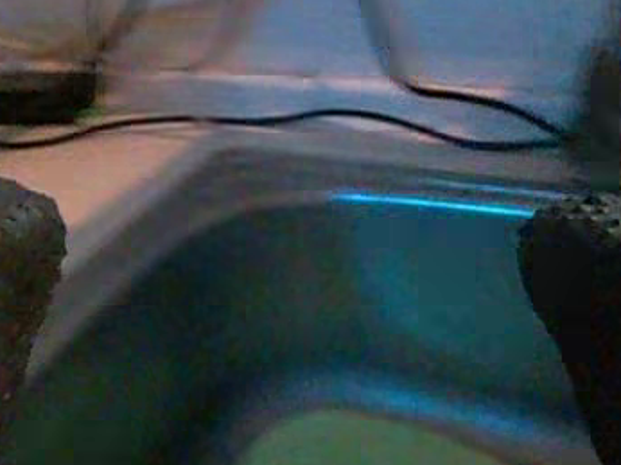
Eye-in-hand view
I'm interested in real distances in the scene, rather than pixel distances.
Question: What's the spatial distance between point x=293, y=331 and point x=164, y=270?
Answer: 115 mm

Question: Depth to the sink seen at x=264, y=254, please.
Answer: 464 mm

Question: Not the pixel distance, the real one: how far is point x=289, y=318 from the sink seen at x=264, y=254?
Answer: 51 mm

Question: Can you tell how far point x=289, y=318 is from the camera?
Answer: 486 mm

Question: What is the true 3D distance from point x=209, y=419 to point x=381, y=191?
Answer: 181 mm

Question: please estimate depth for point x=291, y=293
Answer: 479 mm

